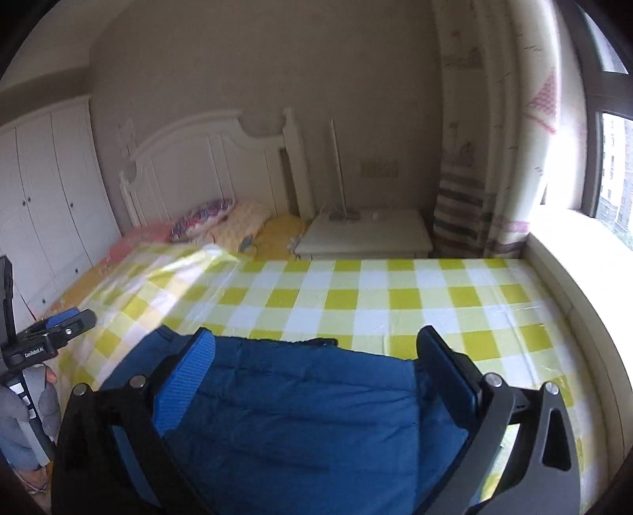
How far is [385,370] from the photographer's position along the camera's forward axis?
26.9cm

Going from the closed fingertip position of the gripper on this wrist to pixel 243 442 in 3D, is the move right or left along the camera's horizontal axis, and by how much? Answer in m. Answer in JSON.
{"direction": "left", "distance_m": 0.083}

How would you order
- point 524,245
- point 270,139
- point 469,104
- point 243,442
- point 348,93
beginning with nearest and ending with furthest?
point 243,442, point 524,245, point 469,104, point 348,93, point 270,139

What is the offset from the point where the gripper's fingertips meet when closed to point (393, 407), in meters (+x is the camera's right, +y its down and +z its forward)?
(0.085, 0.127, 0.097)

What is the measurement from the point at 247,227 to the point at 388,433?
1.013m

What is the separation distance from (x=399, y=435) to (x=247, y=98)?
1.355m

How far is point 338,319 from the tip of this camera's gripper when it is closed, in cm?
27.3

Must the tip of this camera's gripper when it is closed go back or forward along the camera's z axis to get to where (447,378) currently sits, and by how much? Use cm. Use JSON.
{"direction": "back", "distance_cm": 5.4}

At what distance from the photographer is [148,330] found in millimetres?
407

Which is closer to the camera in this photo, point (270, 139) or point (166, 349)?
point (166, 349)

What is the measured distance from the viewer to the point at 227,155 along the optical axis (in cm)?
115.6

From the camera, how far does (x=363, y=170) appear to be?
108.9 centimetres

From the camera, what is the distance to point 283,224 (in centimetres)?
115.9

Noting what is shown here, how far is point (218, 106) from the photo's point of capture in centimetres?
104.4

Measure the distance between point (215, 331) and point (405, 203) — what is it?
3.400 ft

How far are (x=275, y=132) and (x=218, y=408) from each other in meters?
1.164

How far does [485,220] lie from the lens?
0.592 m

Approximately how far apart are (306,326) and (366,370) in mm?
143

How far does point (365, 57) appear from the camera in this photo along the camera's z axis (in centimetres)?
79.3

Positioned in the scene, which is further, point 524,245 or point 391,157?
point 391,157

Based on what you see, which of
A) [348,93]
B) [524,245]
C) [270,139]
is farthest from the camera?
[270,139]

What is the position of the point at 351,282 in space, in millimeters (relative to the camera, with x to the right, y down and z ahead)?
(68, 44, 471)

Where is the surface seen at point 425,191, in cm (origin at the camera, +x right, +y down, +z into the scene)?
(52.5, -33.0, 107.0)

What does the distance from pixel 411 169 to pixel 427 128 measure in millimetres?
221

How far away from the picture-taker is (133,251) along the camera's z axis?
2.244 feet

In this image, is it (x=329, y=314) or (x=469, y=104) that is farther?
(x=469, y=104)

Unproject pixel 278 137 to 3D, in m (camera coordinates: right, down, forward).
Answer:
(-0.184, -0.587, 1.057)
